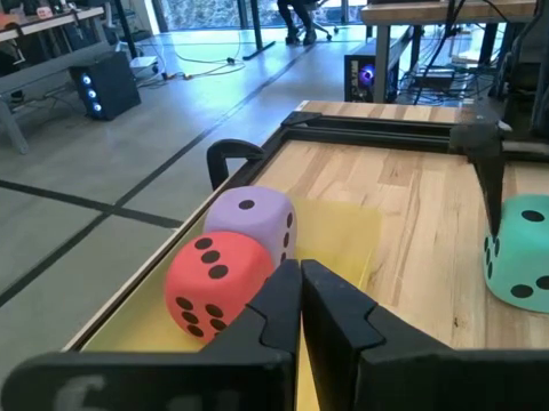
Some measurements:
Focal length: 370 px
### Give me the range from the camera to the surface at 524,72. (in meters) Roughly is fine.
0.5

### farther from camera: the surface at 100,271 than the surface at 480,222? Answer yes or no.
Yes.

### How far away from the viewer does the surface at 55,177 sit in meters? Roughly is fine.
2.6

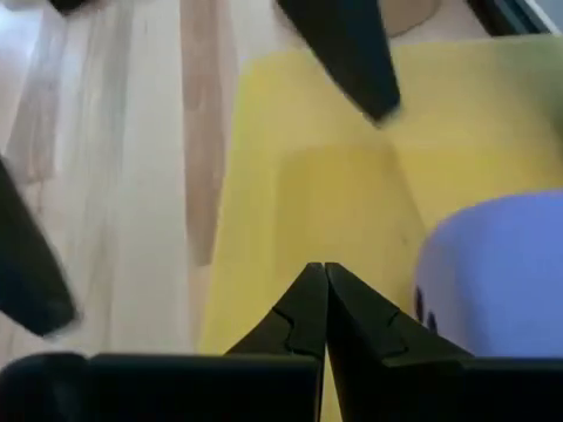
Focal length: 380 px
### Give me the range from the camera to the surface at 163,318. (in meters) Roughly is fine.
0.2

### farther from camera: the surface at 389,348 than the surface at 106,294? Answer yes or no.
No.

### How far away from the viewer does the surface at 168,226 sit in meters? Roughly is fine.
0.2

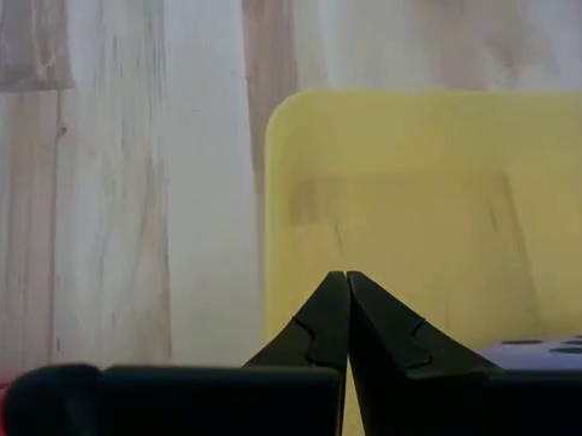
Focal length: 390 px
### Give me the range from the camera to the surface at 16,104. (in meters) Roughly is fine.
0.2

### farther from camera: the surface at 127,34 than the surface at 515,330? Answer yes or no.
Yes.

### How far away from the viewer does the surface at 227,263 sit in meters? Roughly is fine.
0.2

